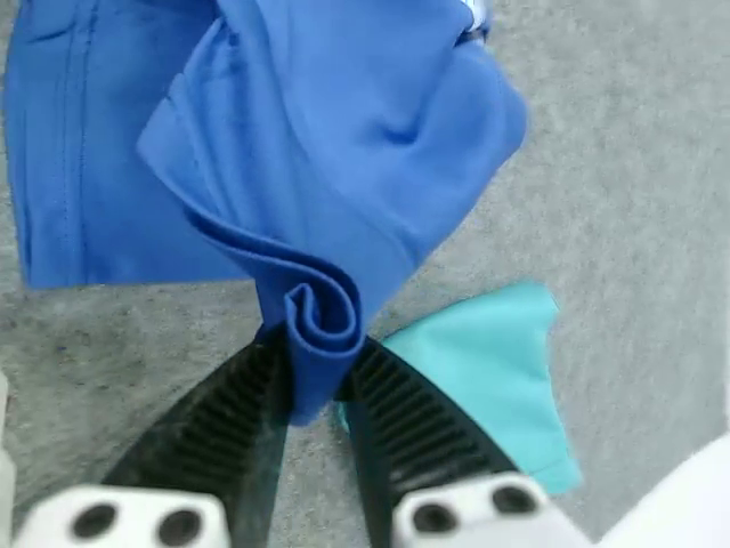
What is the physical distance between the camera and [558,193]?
0.331 meters

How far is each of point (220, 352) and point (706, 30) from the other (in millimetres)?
381

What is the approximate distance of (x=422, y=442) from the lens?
9.5cm

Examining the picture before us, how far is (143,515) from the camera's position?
0.237 ft

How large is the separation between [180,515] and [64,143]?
14.6 cm

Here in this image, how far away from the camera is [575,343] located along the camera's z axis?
0.387 metres

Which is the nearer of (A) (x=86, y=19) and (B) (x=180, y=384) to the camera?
(A) (x=86, y=19)

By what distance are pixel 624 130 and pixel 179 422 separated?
1.129ft

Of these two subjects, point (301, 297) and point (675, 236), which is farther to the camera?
point (675, 236)

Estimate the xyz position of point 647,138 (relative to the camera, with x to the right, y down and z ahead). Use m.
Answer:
(0.198, -0.089, 0.357)

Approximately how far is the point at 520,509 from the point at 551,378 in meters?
0.330

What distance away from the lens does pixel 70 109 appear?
173 millimetres

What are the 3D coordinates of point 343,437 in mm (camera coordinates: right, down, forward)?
(-9, 98, 301)

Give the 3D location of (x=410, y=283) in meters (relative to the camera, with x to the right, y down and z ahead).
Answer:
(0.029, 0.008, 0.290)

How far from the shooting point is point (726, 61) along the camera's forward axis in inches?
14.68

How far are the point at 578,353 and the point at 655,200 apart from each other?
4.97 inches

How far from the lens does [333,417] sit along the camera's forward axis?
0.962 ft

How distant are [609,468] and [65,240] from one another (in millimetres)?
484

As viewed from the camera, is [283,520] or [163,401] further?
[283,520]

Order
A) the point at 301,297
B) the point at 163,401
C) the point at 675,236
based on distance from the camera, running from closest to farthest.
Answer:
the point at 301,297 → the point at 163,401 → the point at 675,236

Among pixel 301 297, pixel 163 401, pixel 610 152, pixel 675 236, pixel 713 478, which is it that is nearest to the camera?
pixel 301 297

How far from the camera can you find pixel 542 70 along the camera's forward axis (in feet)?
0.960

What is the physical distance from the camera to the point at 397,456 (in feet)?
0.302
